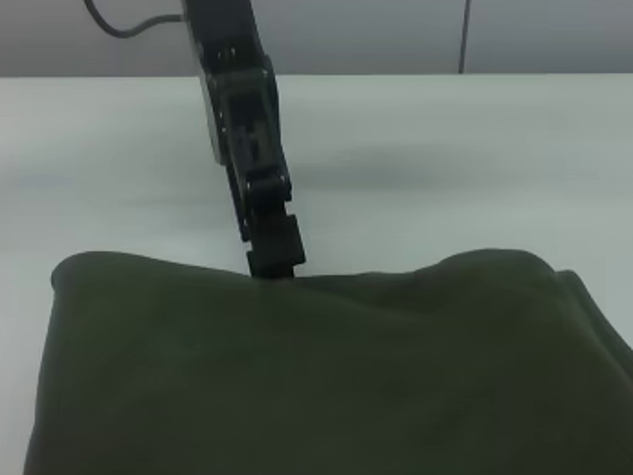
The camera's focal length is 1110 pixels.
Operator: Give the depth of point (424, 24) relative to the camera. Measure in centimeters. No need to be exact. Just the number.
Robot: 82
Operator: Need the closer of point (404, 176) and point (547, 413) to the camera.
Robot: point (547, 413)
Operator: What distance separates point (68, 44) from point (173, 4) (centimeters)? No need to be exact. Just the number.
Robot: 8
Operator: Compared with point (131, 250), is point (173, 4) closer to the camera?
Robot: No
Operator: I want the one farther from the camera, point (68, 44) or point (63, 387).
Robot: point (68, 44)
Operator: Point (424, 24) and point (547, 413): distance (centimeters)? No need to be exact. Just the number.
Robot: 49
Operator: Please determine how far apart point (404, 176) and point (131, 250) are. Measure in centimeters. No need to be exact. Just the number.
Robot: 17
